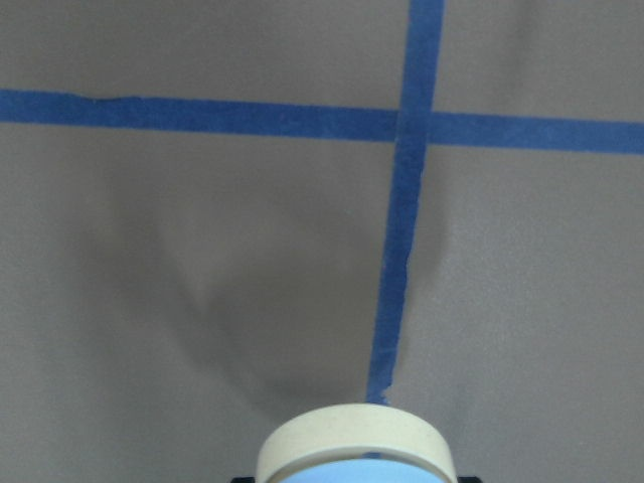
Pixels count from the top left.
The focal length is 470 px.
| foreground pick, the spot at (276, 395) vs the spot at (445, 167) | The spot at (445, 167). |
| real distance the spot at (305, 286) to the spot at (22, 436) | 143 mm. |
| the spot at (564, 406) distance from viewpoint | 191 mm. |
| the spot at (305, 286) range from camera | 169 mm. |
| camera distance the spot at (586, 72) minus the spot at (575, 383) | -47 mm. |
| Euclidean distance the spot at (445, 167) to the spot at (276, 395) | 112 mm. |
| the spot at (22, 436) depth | 200 mm. |
